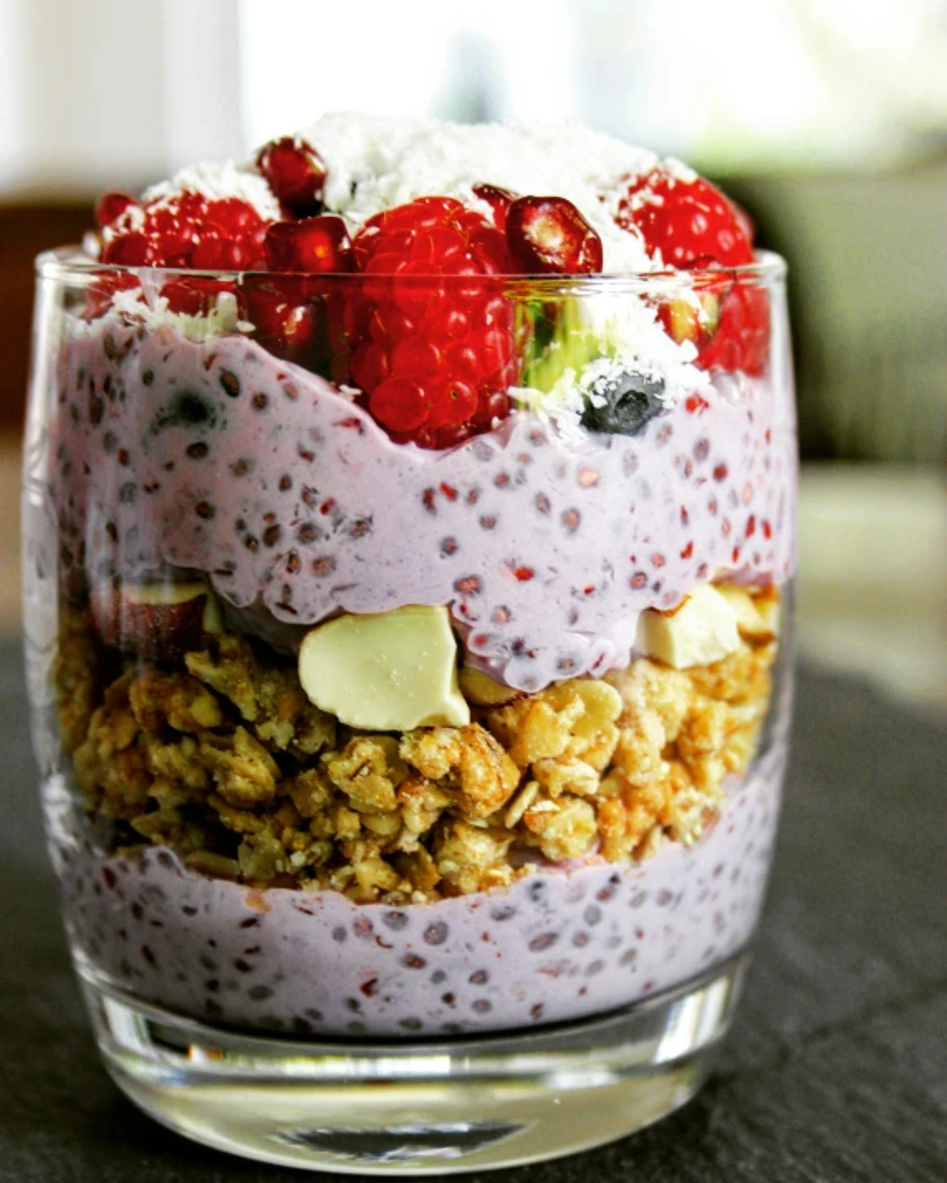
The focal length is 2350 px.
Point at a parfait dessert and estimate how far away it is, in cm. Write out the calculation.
Pixel: (411, 584)
Opposite edges: (378, 1034), (444, 128)
Span in the image = √((444 - 378)² + (1034 - 128)²) = 908 px
Actual span ≈ 9.2 cm
Distance from the camera = focal length × actual span / span in the image = 2350 × 9.2 / 908 = 23.8 cm
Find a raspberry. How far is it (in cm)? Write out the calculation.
Pixel: (431, 323)
Opposite edges: (424, 197), (437, 445)
Span in the image = √((437 - 424)² + (445 - 197)²) = 248 px
Actual span ≈ 2.4 cm
Distance from the camera = focal length × actual span / span in the image = 2350 × 2.4 / 248 = 22.7 cm
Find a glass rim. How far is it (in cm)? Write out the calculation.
Pixel: (558, 285)
Opposite edges: (35, 265), (783, 272)
Span in the image = √((783 - 35)² + (272 - 265)²) = 748 px
Actual span ≈ 7.8 cm
Distance from the camera = focal length × actual span / span in the image = 2350 × 7.8 / 748 = 24.5 cm
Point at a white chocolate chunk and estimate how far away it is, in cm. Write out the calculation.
Pixel: (386, 670)
Opposite edges: (300, 660), (456, 677)
Span in the image = √((456 - 300)² + (677 - 660)²) = 157 px
Actual span ≈ 1.5 cm
Distance from the camera = focal length × actual span / span in the image = 2350 × 1.5 / 157 = 22.5 cm
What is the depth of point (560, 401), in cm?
23.0
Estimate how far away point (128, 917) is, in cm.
25.3
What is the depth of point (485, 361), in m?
0.227
